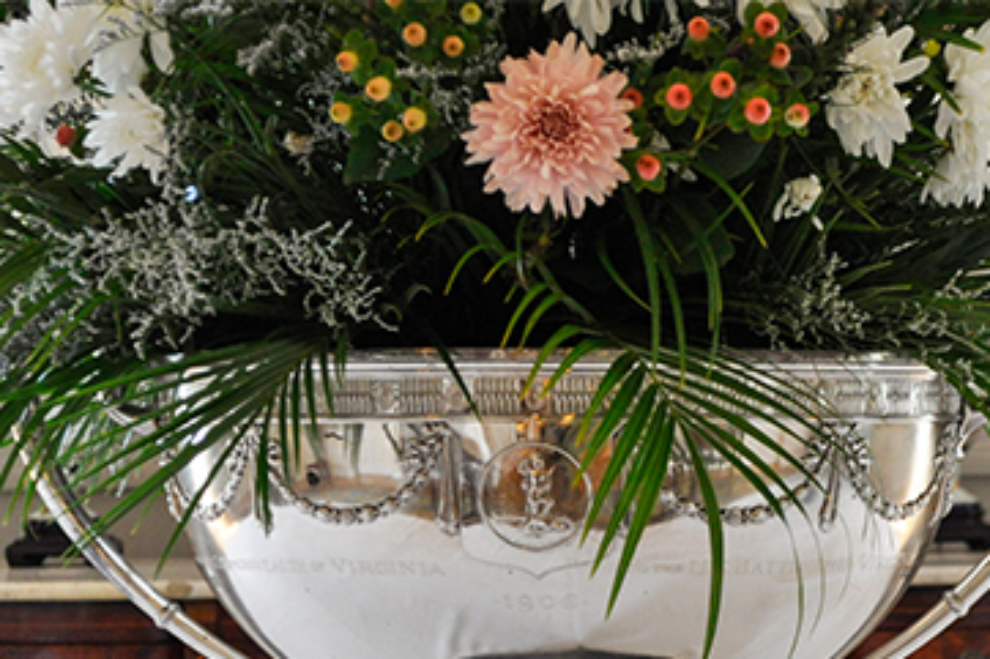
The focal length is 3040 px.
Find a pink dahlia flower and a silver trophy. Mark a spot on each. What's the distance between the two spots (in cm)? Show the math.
Pink dahlia flower: at (553, 129), depth: about 133.0 cm
Silver trophy: at (537, 638), depth: about 144.3 cm
Offset in the image plane: about 22.3 cm
Depth offset = 144.3 - 133.0 = 11.3 cm
Straight-line distance = sqrt(offset in the image plane^2 + depth offset^2) = sqrt(22.3^2 + 11.3^2) = 25.0 cm
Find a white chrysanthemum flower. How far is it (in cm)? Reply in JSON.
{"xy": [980, 110], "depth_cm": 143.0}
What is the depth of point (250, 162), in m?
1.423
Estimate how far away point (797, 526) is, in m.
1.439
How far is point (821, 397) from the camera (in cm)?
142.7
